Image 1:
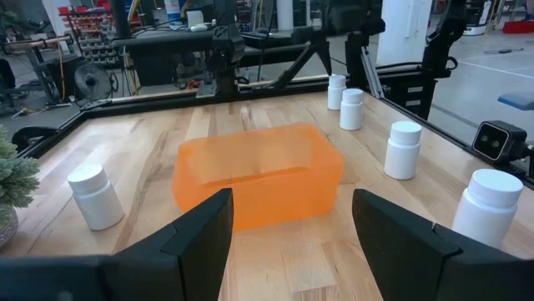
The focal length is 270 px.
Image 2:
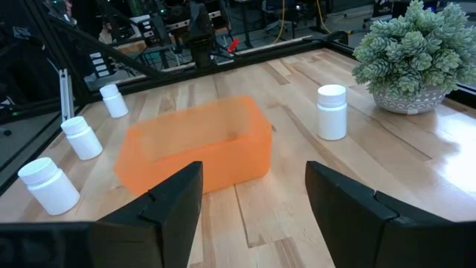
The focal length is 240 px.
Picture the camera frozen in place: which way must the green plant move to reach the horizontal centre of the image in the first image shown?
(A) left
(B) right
B
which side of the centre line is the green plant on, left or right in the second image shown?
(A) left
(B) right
B
